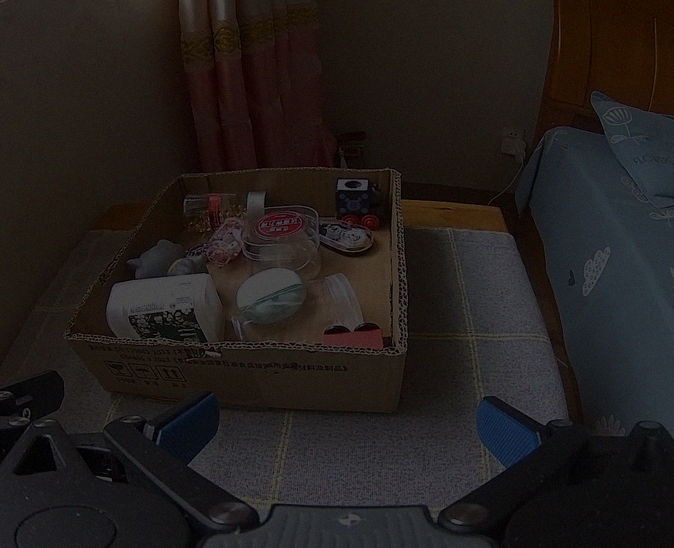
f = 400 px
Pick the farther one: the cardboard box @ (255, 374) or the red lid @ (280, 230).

red lid

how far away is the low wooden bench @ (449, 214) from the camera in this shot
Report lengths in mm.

485

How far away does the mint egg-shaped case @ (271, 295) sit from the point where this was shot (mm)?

330

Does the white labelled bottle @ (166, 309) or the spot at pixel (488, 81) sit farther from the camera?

spot at pixel (488, 81)

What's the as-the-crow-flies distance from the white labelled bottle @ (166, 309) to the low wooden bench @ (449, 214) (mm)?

352

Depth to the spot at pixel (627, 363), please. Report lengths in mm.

577

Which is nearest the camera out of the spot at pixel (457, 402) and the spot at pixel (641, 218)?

spot at pixel (457, 402)

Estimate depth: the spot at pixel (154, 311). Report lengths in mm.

274

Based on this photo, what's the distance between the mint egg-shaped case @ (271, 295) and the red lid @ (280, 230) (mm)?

70

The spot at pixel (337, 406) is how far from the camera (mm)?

280

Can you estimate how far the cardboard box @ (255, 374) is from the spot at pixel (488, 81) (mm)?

1315

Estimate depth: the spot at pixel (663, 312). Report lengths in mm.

497

